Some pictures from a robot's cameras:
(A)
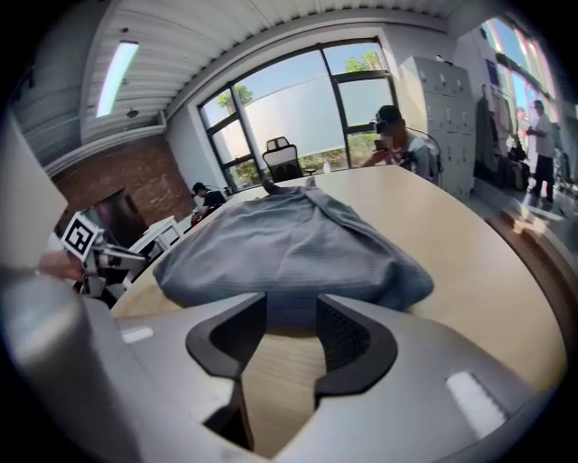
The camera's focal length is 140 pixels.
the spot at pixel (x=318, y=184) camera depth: 0.57 metres.
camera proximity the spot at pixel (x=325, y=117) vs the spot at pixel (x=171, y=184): The spot at pixel (x=325, y=117).
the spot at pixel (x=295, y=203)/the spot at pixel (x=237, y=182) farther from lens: The spot at pixel (x=237, y=182).
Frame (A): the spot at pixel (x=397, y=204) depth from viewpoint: 0.29 metres.
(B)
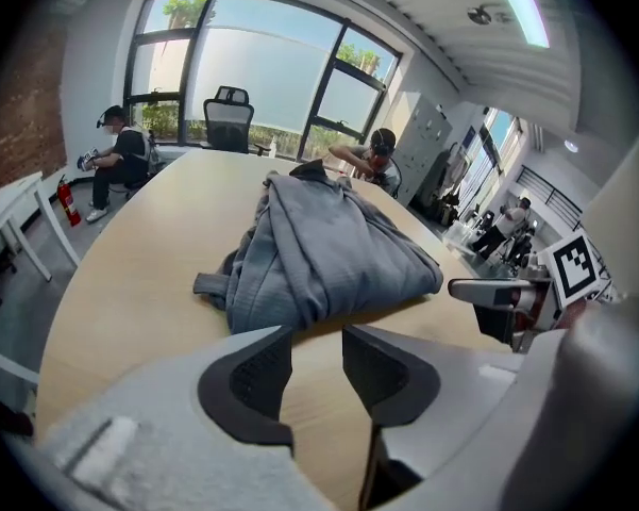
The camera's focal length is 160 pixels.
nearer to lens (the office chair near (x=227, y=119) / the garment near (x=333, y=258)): The garment.
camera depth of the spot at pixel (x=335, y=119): 1.80 metres.
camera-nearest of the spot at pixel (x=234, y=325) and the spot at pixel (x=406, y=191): The spot at pixel (x=234, y=325).
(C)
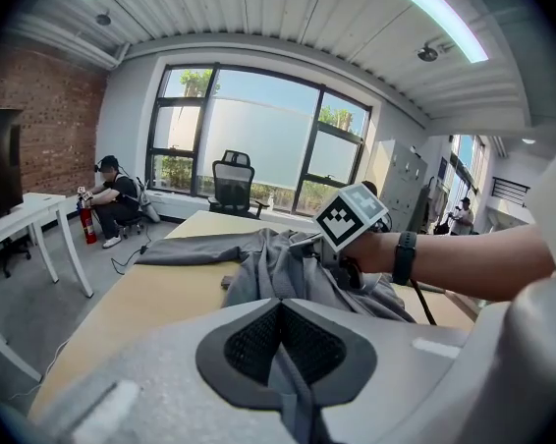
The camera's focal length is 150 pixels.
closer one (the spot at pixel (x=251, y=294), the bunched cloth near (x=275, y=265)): The spot at pixel (x=251, y=294).
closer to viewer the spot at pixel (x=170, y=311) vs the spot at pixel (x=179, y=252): The spot at pixel (x=170, y=311).
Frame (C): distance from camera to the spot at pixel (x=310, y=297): 0.28 metres.
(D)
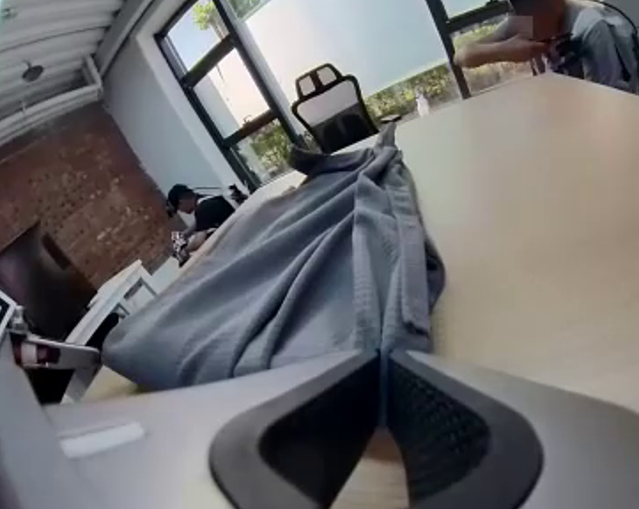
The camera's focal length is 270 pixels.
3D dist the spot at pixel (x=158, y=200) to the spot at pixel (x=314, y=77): 2.61 metres.
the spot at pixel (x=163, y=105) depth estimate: 2.45 metres.
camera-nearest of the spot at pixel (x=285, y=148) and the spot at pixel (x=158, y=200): The spot at pixel (x=285, y=148).
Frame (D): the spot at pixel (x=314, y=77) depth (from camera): 1.65 metres.
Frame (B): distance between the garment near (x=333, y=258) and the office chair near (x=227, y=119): 1.80 metres.
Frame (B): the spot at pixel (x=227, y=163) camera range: 0.45 metres.
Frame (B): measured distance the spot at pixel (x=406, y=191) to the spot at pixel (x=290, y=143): 1.83 metres.
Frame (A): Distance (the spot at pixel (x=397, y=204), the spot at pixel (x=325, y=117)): 2.21 metres.
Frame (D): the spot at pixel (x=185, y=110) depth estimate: 2.53 metres.
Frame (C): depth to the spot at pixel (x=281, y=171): 2.23 metres.
